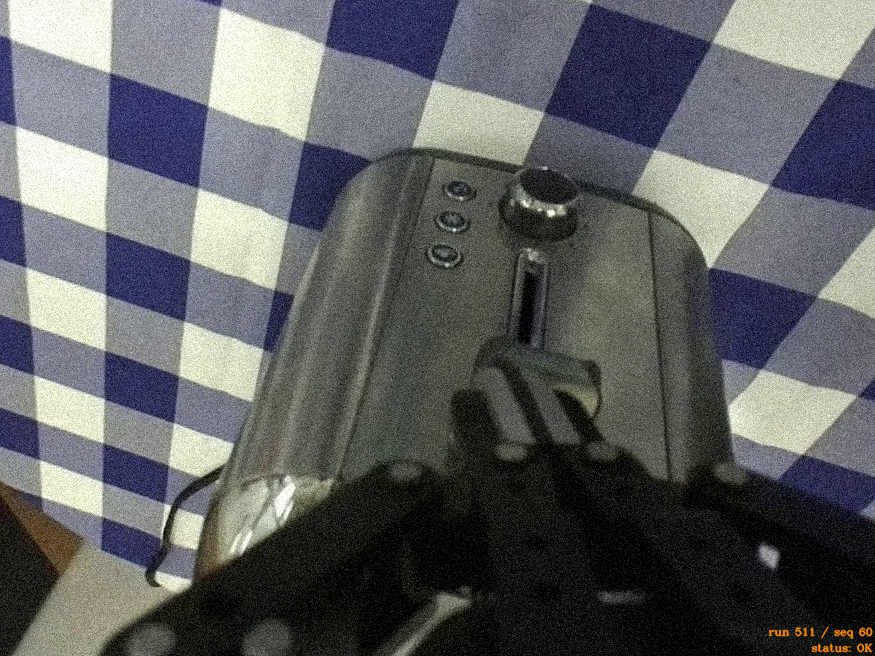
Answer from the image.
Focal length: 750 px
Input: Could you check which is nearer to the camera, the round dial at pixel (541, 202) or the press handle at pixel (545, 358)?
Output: the press handle
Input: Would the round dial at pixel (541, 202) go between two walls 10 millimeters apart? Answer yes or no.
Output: no
